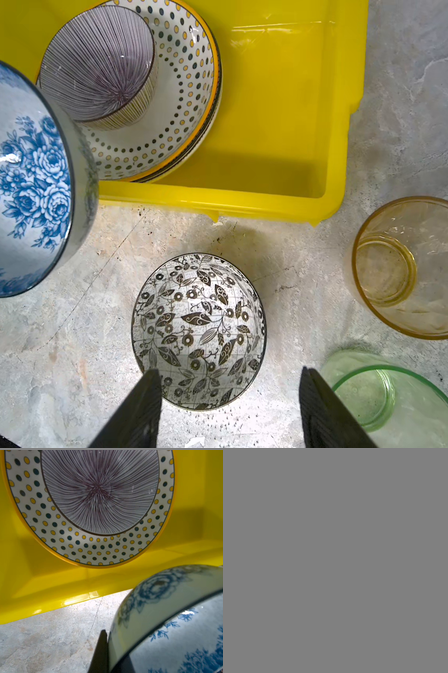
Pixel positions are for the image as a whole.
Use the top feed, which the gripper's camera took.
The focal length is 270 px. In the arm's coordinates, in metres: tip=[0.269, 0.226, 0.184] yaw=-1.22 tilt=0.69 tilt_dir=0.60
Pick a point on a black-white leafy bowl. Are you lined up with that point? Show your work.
Black-white leafy bowl: at (197, 326)
Spot straight below the gripper: (258, 331)
Offset right in the image ≈ -0.065 m
Offset up in the image ≈ -0.004 m
Image right, in the arm's axes = (cos(yaw), sin(yaw)) = (cos(-1.22), sin(-1.22)) = (0.344, -0.939)
Image up, in the arm's axes = (-sin(yaw), cos(yaw)) = (0.939, 0.344)
Move = offset right · image right + offset up · image up = -0.065 · (0.344, -0.939) + (-0.004) · (0.939, 0.344) = (-0.026, 0.060) m
Goal = tip + move = (0.269, 0.226) + (-0.026, 0.060) = (0.243, 0.286) m
Distance to move = √((-0.026)² + 0.060²) = 0.065 m
Lined up (within 0.02 m)? 0.065 ≥ 0.02, so no
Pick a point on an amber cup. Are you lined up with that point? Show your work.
Amber cup: at (426, 267)
Spot straight below the gripper: (258, 331)
Offset right in the image ≈ 0.148 m
Offset up in the image ≈ 0.048 m
Image right, in the arm's axes = (cos(yaw), sin(yaw)) = (cos(-1.22), sin(-1.22)) = (0.344, -0.939)
Image up, in the arm's axes = (-sin(yaw), cos(yaw)) = (0.939, 0.344)
Move = offset right · image right + offset up · image up = 0.148 · (0.344, -0.939) + 0.048 · (0.939, 0.344) = (0.096, -0.122) m
Goal = tip + move = (0.269, 0.226) + (0.096, -0.122) = (0.365, 0.104) m
Distance to move = √(0.096² + (-0.122)²) = 0.155 m
Lined up (within 0.02 m)? 0.155 ≥ 0.02, so no
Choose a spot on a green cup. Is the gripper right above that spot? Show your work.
Green cup: at (401, 412)
Spot straight below the gripper: (258, 331)
Offset right in the image ≈ 0.116 m
Offset up in the image ≈ -0.068 m
Image right, in the arm's axes = (cos(yaw), sin(yaw)) = (cos(-1.22), sin(-1.22)) = (0.344, -0.939)
Image up, in the arm's axes = (-sin(yaw), cos(yaw)) = (0.939, 0.344)
Move = offset right · image right + offset up · image up = 0.116 · (0.344, -0.939) + (-0.068) · (0.939, 0.344) = (-0.024, -0.132) m
Goal = tip + move = (0.269, 0.226) + (-0.024, -0.132) = (0.245, 0.094) m
Distance to move = √((-0.024)² + (-0.132)²) = 0.134 m
Lined up (within 0.02 m)? 0.134 ≥ 0.02, so no
